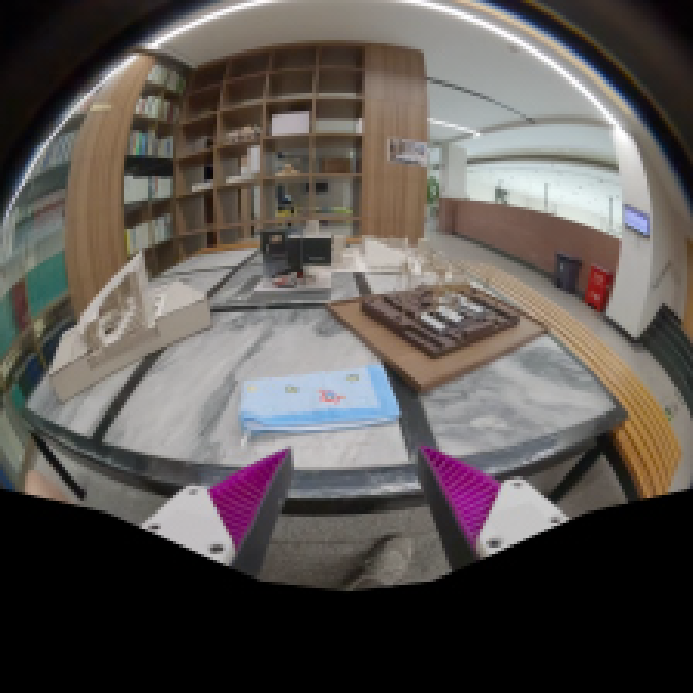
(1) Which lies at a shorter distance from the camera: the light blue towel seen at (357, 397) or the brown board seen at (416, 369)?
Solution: Pretty sure it's the light blue towel.
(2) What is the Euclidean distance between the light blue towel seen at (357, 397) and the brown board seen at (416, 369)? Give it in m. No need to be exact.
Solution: Looks like 0.15 m.
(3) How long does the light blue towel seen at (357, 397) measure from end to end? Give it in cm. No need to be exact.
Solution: I'd guess 24 cm.
